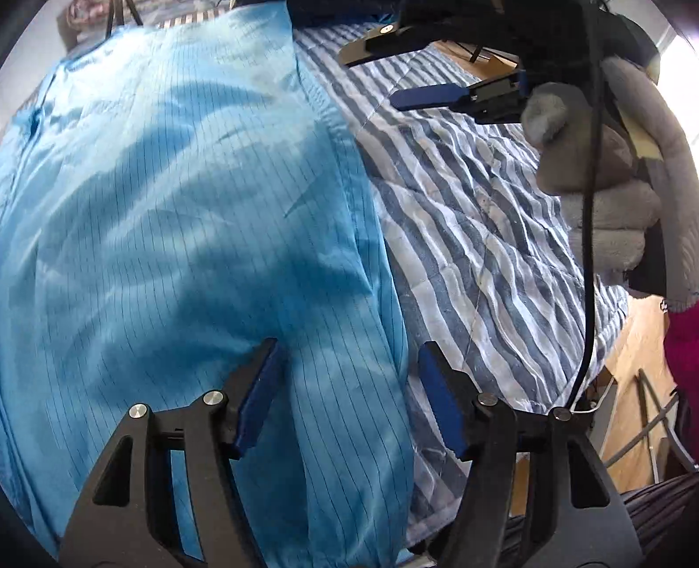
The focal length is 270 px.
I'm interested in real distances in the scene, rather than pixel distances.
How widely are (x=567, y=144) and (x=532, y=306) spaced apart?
0.131m

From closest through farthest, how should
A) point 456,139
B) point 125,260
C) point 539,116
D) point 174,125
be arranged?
point 539,116
point 125,260
point 174,125
point 456,139

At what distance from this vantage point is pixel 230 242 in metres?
0.119

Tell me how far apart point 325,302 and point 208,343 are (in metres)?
0.057

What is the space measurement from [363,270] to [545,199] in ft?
0.745

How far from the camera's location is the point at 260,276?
120 mm

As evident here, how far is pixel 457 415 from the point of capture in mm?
72

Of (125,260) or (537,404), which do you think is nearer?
(125,260)

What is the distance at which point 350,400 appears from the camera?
4.31 inches

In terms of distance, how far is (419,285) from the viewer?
0.158 m

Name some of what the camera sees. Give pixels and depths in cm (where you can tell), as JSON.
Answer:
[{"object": "light blue garment", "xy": [172, 244], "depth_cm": 11.0}, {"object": "black cable", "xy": [587, 250]}, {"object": "striped quilt", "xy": [472, 226]}]

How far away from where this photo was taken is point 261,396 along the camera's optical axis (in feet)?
0.278

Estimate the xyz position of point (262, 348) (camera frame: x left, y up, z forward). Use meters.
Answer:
(0.035, -0.026, 0.104)

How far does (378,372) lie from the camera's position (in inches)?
4.50

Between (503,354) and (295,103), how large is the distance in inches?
9.10

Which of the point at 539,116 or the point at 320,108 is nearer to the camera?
the point at 539,116

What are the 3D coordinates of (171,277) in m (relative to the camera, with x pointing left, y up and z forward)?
(0.081, 0.002, 0.105)

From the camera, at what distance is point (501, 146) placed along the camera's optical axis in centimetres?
24.2
